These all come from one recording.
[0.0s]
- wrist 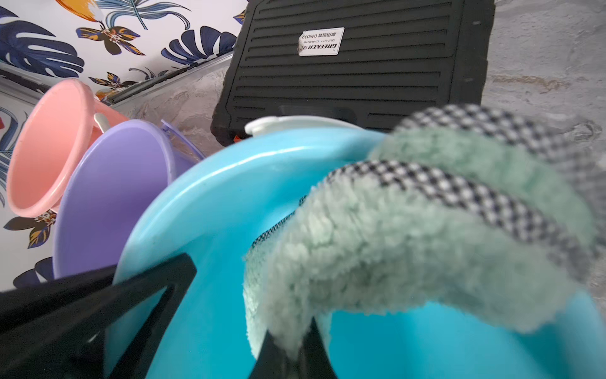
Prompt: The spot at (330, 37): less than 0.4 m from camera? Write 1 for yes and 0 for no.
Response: 1

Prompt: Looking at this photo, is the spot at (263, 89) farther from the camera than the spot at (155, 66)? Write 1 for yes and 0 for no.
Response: 0

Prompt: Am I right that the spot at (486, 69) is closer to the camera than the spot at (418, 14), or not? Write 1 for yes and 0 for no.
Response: 1

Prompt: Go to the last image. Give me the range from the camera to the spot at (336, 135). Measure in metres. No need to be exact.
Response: 0.08 m.

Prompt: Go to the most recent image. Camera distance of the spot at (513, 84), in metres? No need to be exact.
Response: 0.28 m.

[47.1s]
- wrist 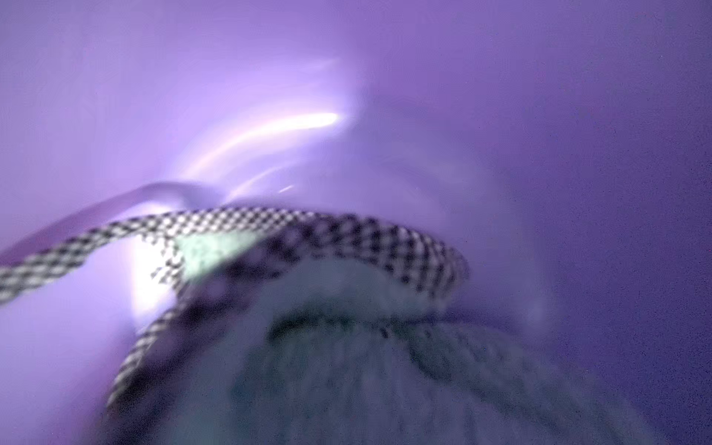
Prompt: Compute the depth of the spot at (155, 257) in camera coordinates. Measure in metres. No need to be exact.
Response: 0.10 m.

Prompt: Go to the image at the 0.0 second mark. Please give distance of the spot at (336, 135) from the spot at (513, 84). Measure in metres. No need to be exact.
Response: 0.36 m.

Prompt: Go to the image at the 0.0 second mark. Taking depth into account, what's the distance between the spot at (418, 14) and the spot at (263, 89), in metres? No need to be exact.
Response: 0.22 m.

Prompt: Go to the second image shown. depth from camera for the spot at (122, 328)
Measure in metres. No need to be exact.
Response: 0.11 m.

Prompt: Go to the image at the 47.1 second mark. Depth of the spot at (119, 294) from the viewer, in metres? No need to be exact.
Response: 0.10 m.

